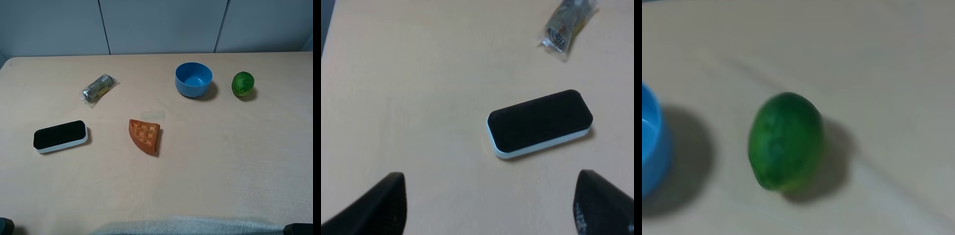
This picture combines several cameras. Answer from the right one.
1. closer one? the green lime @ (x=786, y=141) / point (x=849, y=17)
The green lime @ (x=786, y=141).
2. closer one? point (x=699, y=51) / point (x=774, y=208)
Point (x=774, y=208).
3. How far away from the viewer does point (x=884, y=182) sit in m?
0.467 m.
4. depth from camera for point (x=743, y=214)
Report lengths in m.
0.468 m.
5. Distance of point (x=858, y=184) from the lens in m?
0.470 m.
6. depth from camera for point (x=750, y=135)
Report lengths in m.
0.453 m.
